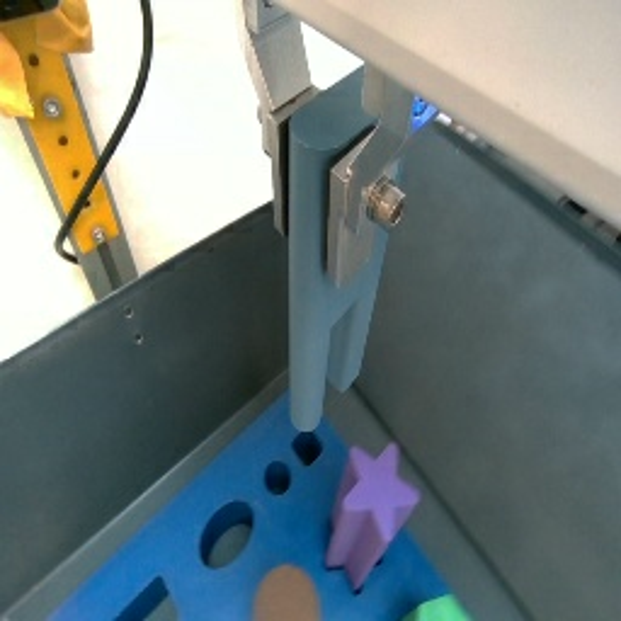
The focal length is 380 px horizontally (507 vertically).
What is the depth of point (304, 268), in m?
0.159
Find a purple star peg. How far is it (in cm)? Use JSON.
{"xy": [372, 505], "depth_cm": 21.0}
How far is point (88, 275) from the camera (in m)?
0.308
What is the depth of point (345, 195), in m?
0.122
